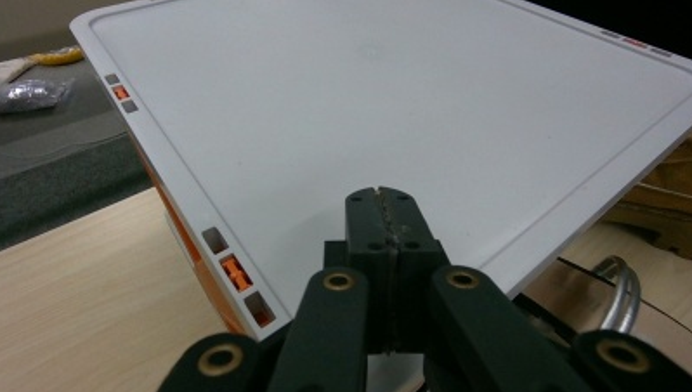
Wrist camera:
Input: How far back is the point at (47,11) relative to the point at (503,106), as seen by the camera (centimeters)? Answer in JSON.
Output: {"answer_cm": 92.8}
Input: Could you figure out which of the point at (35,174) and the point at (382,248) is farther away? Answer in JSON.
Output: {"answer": "point at (35,174)"}
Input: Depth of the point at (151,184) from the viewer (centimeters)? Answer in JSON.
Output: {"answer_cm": 121.0}
